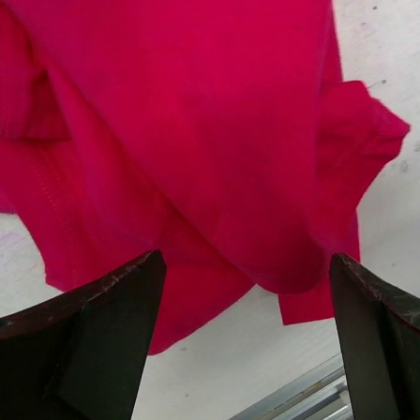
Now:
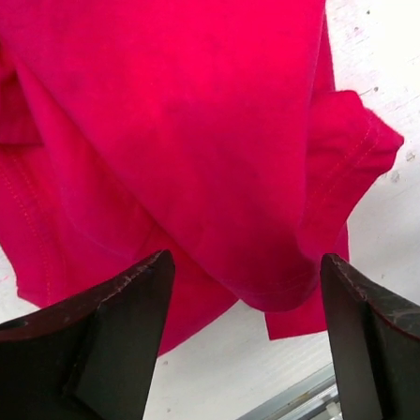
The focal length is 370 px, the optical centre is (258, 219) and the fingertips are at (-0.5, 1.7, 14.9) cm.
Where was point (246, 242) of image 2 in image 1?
[260, 225]
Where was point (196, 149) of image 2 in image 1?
[213, 140]
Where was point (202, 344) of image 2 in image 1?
[220, 330]
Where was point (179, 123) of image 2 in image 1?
[197, 116]
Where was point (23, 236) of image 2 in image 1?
[51, 226]
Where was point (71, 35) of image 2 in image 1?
[97, 34]
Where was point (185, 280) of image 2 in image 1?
[203, 265]
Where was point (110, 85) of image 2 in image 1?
[133, 81]
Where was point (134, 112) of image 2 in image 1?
[155, 106]
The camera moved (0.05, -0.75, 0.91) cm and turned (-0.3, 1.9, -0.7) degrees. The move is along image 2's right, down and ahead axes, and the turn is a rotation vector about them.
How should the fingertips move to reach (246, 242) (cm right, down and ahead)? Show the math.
Match in image 1: (260, 225)
Lens distortion: small
Without the rotation = (260, 225) rotated by (0.3, -1.9, 0.7) degrees = (248, 223)
Shift in y = 223 - 242 = -19 px
Pixels from centre = 223 - 219 = 4 px
Depth = (focal length · move down - pixels from centre · move ahead) / shift = (370 · (-0.75) - 4 · 0.91) / (-19) = (-277.5 - 3.64) / (-19) = -281.14 / (-19) = 14.8 cm
Right of the camera = (x - centre x) · depth / focal length = (246 - 258) · 14.8 / 370 = -0.5 cm
Down from the camera = (y - centre y) · depth / focal length = (242 - 219) · 14.8 / 370 = 0.9 cm
From the fingertips = (right, down, depth) - fingertips = (-0.5, 0.9, 14.8) - (-0.5, 1.7, 14.9) = (0.0, -0.8, -0.1) cm
Would the fingertips close on that exact spot? yes
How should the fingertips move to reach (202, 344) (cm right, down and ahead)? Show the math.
Match in image 1: (220, 330)
Lens distortion: small
Without the rotation = (220, 330) rotated by (0.3, -1.9, 0.7) degrees = (206, 328)
Shift in y = 328 - 344 = -16 px
Pixels from centre = 328 - 219 = 109 px
Depth = (focal length · move down - pixels from centre · move ahead) / shift = (370 · (-0.75) - 109 · 0.91) / (-16) = (-277.5 - 99.19) / (-16) = -376.69 / (-16) = 23.5 cm
Right of the camera = (x - centre x) · depth / focal length = (202 - 258) · 23.5 / 370 = -3.6 cm
Down from the camera = (y - centre y) · depth / focal length = (344 - 219) · 23.5 / 370 = 7.9 cm
From the fingertips = (right, down, depth) - fingertips = (-3.6, 7.9, 23.5) - (-0.5, 1.7, 14.9) = (-3.1, 6.2, 8.6) cm
Would the fingertips close on that exact spot? no
